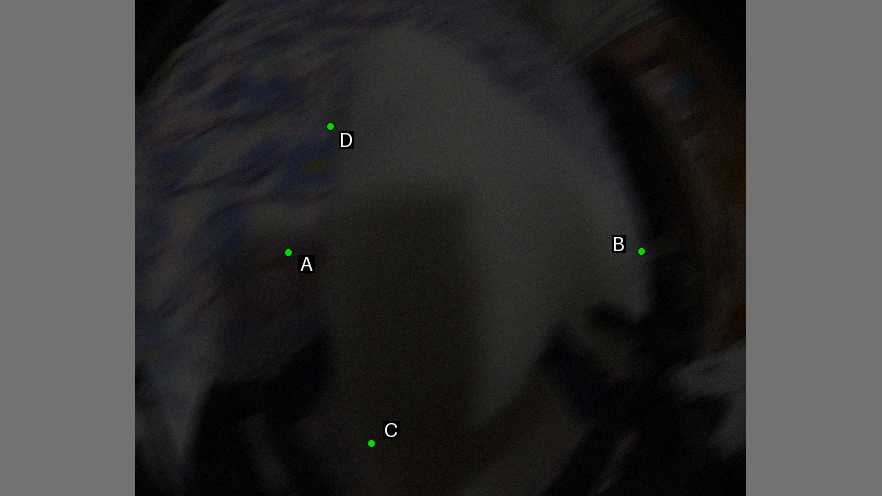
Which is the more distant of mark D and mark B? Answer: Mark B
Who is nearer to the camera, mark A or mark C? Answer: Mark C
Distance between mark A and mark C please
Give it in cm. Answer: 11.2 centimetres
